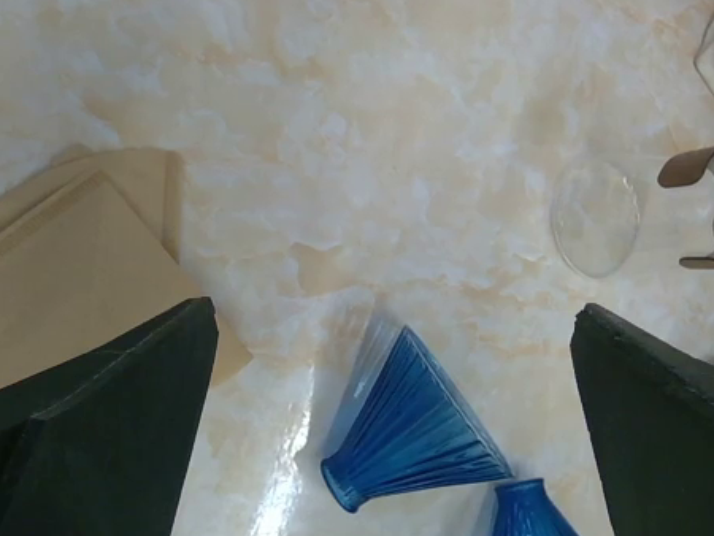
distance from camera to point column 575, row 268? 422 millimeters.
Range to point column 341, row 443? 335 millimeters.
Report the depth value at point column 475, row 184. 387 millimeters.
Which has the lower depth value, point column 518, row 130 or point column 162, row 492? Point column 162, row 492.
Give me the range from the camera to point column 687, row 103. 475 millimeters.
